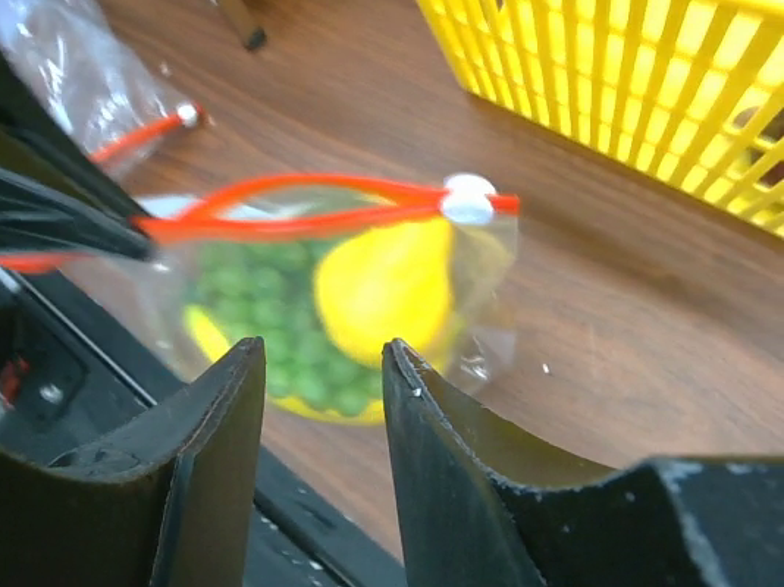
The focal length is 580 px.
### Is a white slider visible? True or false?
True.

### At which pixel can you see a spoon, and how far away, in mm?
Spoon not found.

